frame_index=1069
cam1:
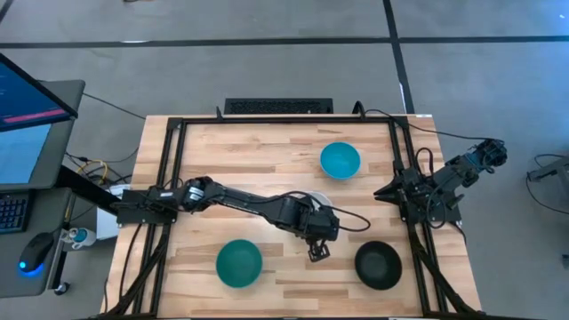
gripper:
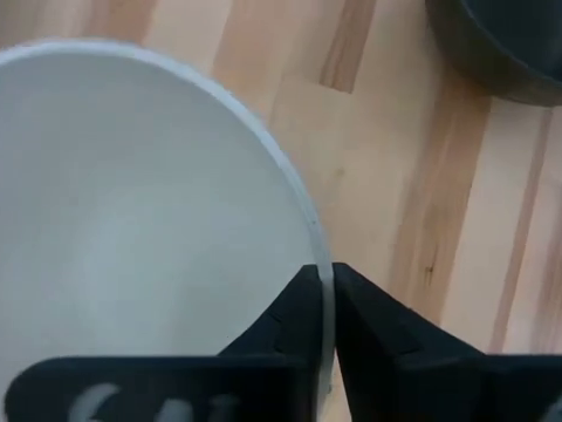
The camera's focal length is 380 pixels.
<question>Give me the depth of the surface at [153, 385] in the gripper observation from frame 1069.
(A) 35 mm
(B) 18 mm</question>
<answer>(A)</answer>
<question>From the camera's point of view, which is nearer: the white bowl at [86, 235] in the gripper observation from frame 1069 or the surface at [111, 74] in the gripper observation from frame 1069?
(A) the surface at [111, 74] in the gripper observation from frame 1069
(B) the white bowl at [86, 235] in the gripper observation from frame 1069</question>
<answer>(A)</answer>
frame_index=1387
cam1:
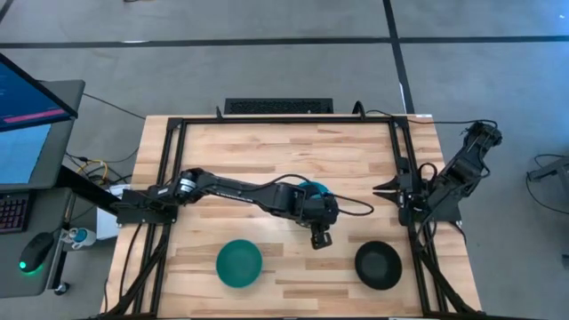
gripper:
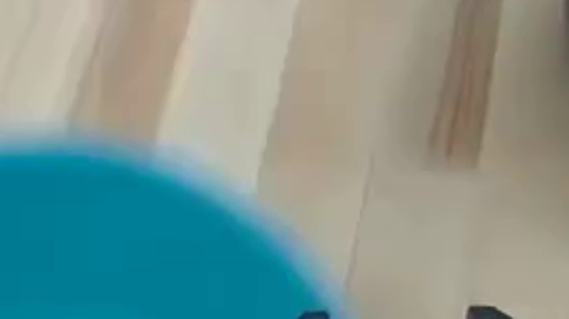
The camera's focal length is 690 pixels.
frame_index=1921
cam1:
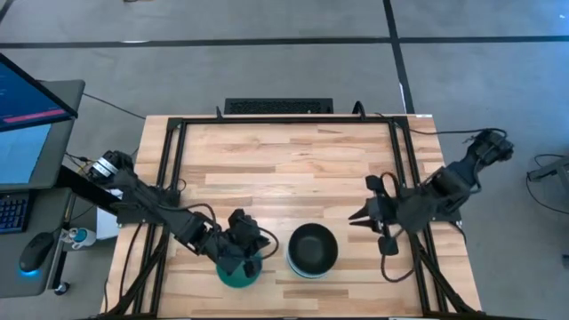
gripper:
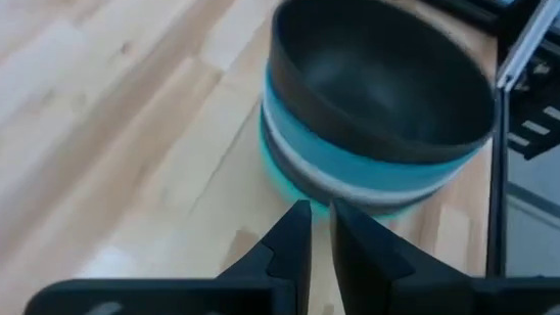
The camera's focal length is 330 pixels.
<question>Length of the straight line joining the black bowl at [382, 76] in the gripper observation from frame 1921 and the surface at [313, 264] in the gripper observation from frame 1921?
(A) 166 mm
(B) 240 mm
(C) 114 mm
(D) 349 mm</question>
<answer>(A)</answer>
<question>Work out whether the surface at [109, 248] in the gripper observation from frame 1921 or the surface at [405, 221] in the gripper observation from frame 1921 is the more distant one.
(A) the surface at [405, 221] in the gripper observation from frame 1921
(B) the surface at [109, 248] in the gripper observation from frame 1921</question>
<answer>(A)</answer>
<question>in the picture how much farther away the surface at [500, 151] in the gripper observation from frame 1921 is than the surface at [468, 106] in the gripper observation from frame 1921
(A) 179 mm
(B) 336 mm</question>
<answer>(A)</answer>
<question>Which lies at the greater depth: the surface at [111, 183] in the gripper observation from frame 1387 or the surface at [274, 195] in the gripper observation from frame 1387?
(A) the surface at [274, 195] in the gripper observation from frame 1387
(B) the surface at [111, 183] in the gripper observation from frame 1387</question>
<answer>(A)</answer>
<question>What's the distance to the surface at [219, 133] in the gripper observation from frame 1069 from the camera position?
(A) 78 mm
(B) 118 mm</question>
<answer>(B)</answer>
